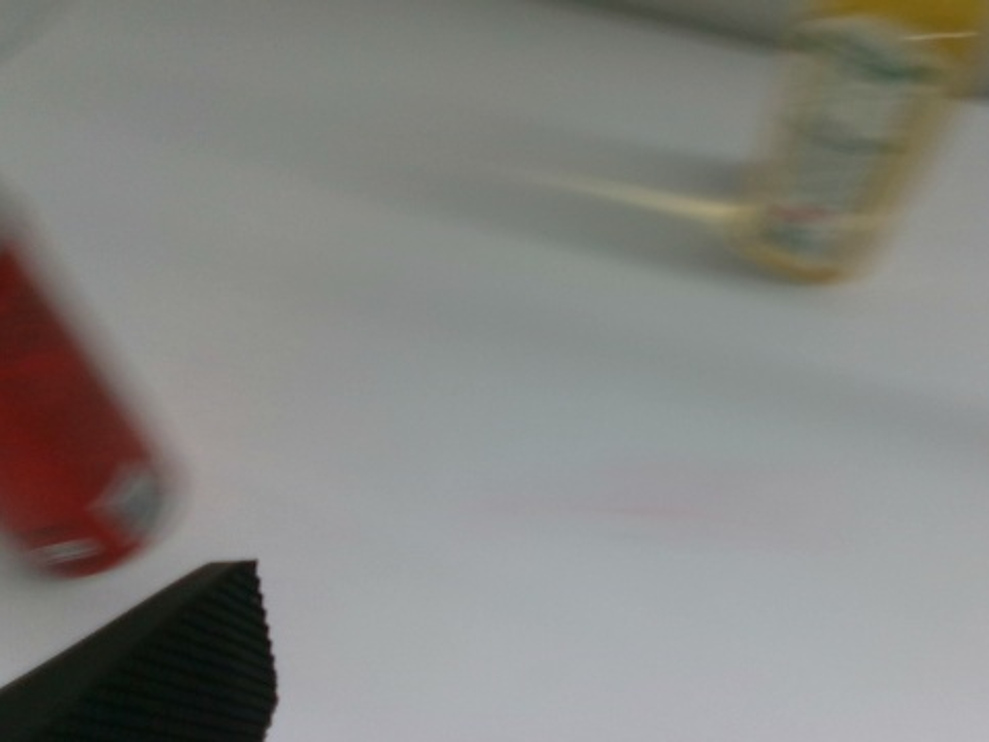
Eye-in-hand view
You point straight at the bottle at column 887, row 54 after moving 80 mm right and 65 mm up.
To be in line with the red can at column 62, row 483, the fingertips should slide 171 mm left.
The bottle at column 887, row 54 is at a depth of 309 mm.
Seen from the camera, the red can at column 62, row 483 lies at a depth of 275 mm.
